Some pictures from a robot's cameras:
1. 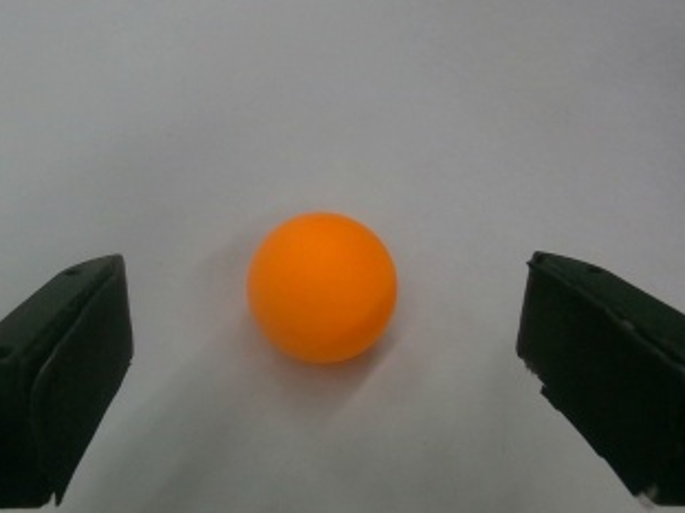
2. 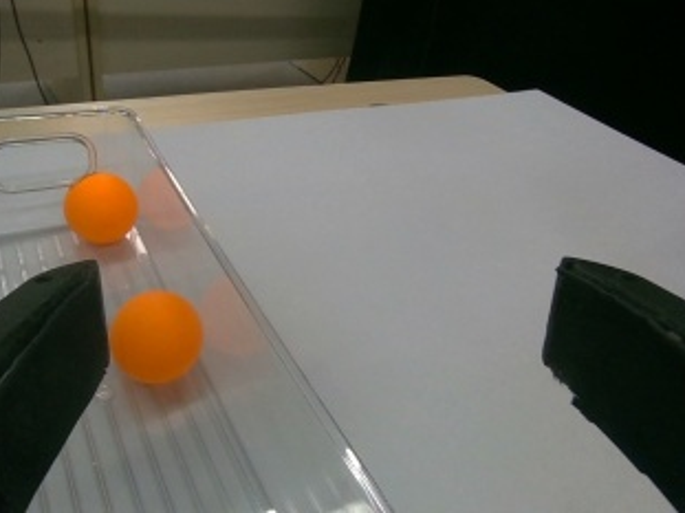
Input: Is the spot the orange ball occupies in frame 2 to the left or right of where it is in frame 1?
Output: Left
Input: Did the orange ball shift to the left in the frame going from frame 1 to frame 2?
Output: Yes
